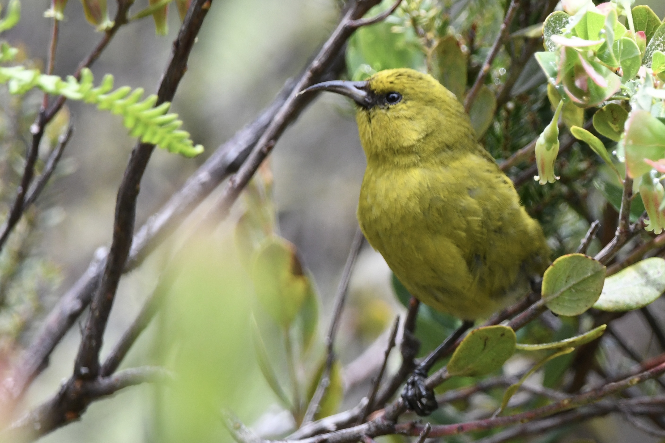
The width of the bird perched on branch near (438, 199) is 1.9 inches.
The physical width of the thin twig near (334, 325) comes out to 0.1 inches.
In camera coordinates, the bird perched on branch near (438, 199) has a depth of 12.1 inches.
